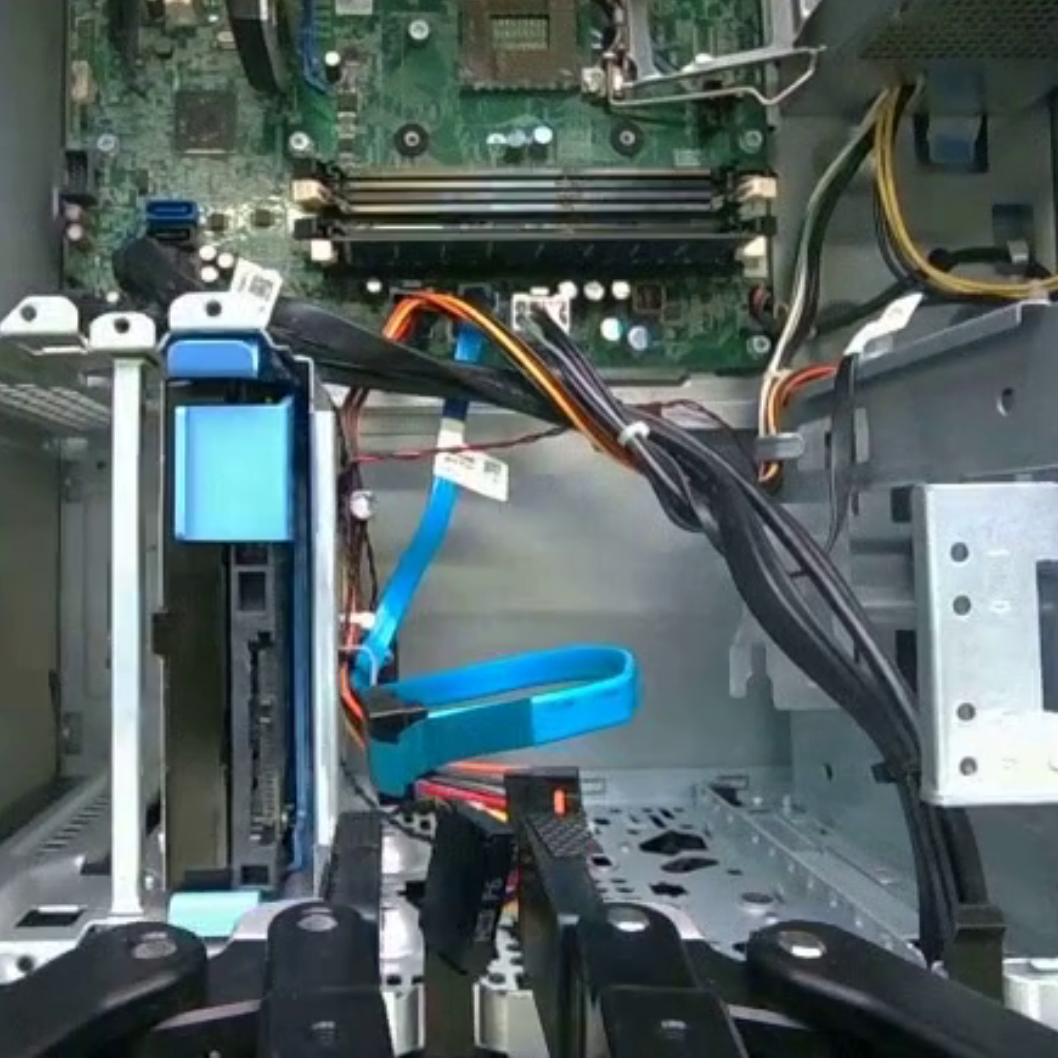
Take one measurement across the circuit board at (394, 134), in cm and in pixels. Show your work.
Actual span ≈ 24.2 cm
Opposite edges: (69, 134), (769, 134)
Apparent span = 769 - 69 = 700 px
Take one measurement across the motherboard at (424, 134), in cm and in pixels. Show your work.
Actual span ≈ 24.2 cm
Opposite edges: (69, 134), (769, 134)
Apparent span = 769 - 69 = 700 px
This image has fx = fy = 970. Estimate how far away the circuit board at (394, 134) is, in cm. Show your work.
Depth = focal length * actual span / apparent span = 970 * 24.2 / 700 = 33.5 cm
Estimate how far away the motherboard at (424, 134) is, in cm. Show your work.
Depth = focal length * actual span / apparent span = 970 * 24.2 / 700 = 33.5 cm
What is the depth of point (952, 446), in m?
0.230
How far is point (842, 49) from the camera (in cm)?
30.0
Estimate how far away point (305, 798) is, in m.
0.194
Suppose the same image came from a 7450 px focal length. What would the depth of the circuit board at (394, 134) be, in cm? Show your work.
Depth = focal length * actual span / apparent span = 7450 * 24.2 / 700 = 257.6 cm
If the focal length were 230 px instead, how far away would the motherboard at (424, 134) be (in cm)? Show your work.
Depth = focal length * actual span / apparent span = 230 * 24.2 / 700 = 8.0 cm
